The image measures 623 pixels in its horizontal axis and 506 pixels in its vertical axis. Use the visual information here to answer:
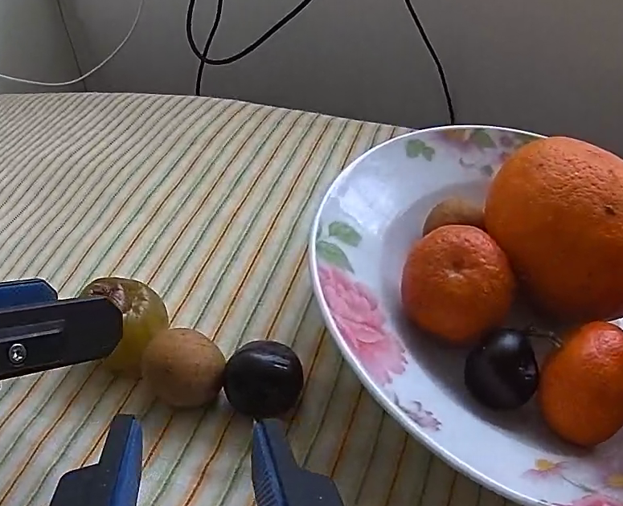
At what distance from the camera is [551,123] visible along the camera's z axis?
1.282 feet

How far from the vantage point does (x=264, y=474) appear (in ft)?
0.314

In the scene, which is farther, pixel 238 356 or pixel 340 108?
pixel 340 108

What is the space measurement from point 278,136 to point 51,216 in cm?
13.3

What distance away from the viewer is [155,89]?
478mm

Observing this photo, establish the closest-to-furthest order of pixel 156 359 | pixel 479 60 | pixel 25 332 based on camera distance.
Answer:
pixel 25 332 < pixel 156 359 < pixel 479 60

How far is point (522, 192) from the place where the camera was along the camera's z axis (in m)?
0.156

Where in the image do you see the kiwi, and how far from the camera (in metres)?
[184,366], 0.144 metres

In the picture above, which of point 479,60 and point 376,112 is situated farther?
point 376,112

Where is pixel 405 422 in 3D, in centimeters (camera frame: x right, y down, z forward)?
(2.4, 4.0, 11.4)

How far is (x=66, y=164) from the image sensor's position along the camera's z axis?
0.267m

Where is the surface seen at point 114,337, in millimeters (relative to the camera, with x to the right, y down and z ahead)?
(-58, 25, 137)

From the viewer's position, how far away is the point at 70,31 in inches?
18.69

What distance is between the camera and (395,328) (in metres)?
0.155

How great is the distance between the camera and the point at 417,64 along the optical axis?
400mm

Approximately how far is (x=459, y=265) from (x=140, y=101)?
0.262 m

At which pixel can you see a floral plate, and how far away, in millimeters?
[357, 314], 149 millimeters

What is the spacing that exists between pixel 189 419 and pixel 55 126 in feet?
0.841
